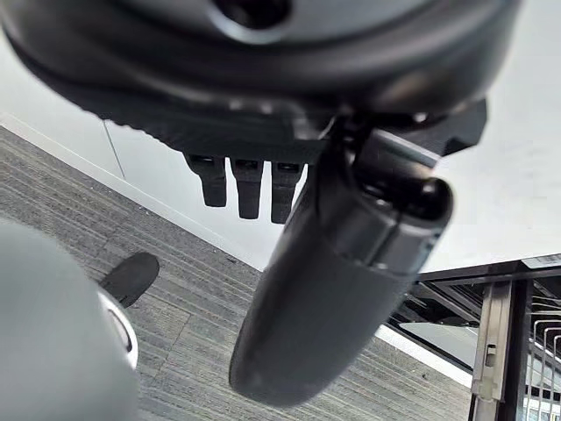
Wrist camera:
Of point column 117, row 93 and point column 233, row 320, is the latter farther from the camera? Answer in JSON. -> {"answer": true}
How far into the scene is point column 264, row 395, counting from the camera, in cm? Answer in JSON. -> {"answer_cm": 8.3}
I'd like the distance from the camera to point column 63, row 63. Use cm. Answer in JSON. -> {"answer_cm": 4.6}
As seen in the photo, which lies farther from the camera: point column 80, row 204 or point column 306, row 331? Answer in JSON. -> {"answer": "point column 80, row 204"}
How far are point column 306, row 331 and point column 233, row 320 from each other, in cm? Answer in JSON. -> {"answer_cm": 63.6}
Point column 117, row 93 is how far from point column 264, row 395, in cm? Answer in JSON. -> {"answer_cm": 8.8}
